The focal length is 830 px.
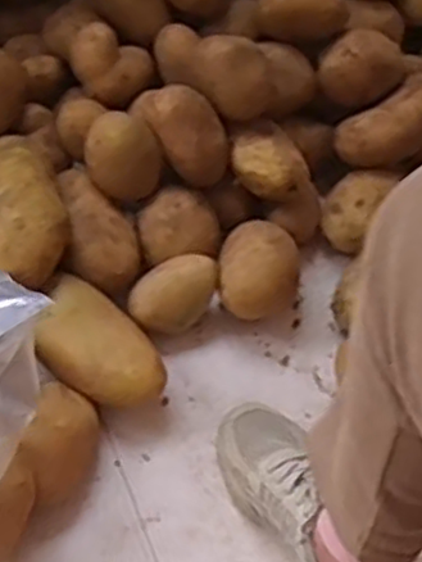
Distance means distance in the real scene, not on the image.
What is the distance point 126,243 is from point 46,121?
19.2cm

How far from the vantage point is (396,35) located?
3.468 ft

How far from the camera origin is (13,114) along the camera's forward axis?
3.069 ft

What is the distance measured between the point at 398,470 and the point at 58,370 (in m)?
0.371

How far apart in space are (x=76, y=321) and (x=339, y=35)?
1.526 feet

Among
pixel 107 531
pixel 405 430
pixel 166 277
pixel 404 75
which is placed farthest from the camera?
pixel 404 75

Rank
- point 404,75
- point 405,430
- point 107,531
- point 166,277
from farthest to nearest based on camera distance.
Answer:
point 404,75 → point 166,277 → point 107,531 → point 405,430

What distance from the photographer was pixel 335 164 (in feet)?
3.520

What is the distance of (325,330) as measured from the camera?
94.3 cm

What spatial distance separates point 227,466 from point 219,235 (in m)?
0.271

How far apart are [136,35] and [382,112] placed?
1.014 feet

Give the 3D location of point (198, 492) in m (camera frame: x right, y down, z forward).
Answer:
(-0.013, 0.215, 0.842)

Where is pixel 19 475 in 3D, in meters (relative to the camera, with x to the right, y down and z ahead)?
(-0.172, 0.174, 0.737)

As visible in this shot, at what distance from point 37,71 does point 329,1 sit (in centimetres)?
34.9

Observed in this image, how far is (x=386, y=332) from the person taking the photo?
1.783 ft

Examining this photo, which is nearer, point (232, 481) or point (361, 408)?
point (361, 408)

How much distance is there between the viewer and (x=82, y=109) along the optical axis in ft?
3.110

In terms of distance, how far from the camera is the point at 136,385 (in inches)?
32.40

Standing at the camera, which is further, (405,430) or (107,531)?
(107,531)

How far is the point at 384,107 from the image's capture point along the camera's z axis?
97.2 cm

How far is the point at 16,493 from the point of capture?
2.414 ft

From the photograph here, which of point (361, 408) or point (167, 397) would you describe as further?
point (167, 397)

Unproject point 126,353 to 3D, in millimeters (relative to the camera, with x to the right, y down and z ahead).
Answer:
(-85, 73, 832)
